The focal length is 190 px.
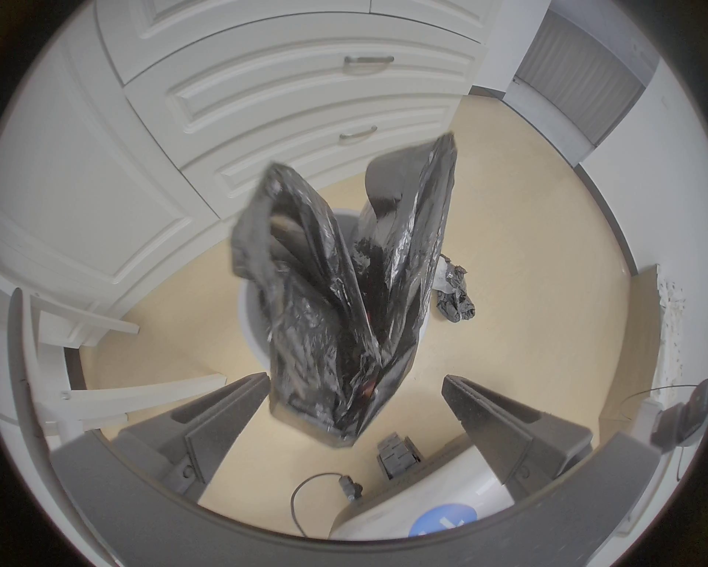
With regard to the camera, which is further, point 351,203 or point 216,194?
point 351,203

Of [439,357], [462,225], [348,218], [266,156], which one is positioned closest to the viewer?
[348,218]

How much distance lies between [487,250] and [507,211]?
0.259m

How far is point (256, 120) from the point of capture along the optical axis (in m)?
0.253

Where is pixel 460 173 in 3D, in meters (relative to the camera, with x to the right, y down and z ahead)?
(0.424, -0.437, 0.627)

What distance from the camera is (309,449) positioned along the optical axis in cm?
35.3

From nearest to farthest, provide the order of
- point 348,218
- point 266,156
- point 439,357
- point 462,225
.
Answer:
point 348,218 < point 266,156 < point 439,357 < point 462,225

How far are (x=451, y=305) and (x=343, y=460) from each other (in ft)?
1.466

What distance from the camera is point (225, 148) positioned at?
0.266m

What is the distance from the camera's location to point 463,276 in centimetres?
40.8

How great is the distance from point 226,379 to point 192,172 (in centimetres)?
46.1

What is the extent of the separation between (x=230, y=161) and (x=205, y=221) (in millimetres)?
168

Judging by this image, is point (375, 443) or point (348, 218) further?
point (375, 443)

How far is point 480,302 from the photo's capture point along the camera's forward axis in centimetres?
47.7

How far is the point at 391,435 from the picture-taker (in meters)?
0.339

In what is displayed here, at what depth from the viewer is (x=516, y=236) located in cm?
56.2

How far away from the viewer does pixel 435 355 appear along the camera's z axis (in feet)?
1.415

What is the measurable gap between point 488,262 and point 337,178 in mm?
532

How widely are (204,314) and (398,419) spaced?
0.552 m

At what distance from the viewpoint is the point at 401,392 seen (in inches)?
15.84

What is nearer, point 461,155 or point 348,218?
point 348,218

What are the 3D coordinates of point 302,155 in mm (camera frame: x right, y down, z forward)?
(-120, -302, 392)

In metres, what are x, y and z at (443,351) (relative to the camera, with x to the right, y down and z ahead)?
(0.225, 0.167, 0.435)
